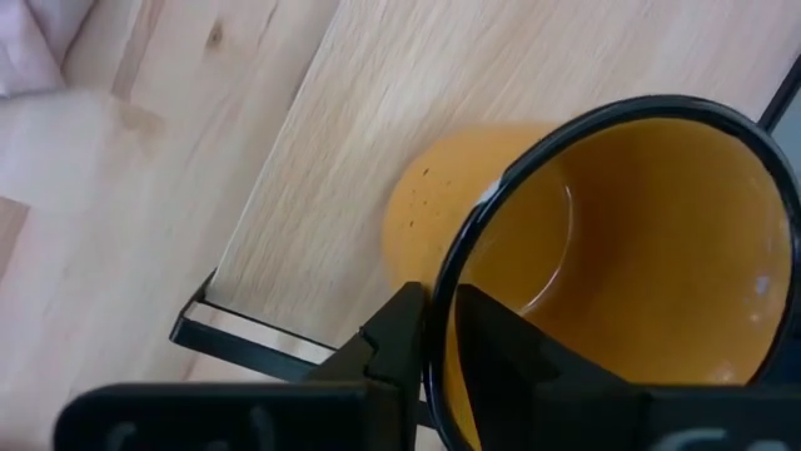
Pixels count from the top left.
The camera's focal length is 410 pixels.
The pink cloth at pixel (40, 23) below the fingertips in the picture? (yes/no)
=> no
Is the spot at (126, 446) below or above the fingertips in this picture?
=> below
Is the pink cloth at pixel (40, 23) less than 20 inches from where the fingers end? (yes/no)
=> yes
